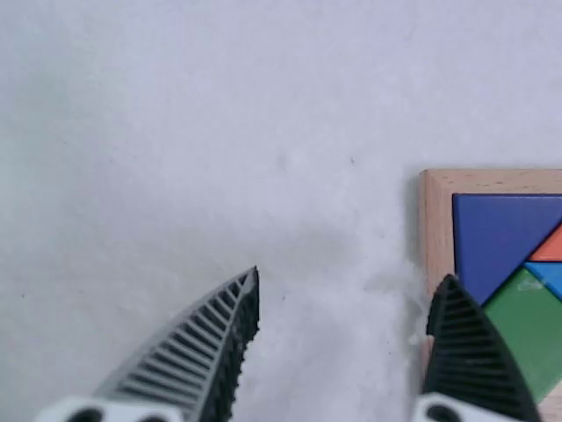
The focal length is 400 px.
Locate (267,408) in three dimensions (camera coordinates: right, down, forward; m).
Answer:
(-0.006, 0.075, 0.155)

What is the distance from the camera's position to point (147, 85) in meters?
0.173

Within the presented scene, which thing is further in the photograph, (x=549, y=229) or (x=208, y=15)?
(x=208, y=15)

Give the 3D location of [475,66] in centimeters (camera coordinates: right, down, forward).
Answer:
(7.9, -6.1, 16.4)

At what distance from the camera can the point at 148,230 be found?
166mm

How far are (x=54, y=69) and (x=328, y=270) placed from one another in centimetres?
15.1

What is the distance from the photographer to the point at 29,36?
182 mm

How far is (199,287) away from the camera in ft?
0.531

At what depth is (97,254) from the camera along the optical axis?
0.545ft

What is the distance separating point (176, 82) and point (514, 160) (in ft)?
0.470

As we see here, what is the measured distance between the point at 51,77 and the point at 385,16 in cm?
14.9

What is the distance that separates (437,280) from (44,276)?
0.160 metres

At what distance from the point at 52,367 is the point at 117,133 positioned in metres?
0.100

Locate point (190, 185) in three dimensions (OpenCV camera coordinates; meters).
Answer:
(-0.039, -0.013, 0.167)

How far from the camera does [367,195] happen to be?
0.162 metres

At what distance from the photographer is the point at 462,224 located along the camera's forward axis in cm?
15.1

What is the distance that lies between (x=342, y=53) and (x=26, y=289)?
0.545 feet

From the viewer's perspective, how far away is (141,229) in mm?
166

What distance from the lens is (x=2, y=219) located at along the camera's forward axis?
0.562 feet
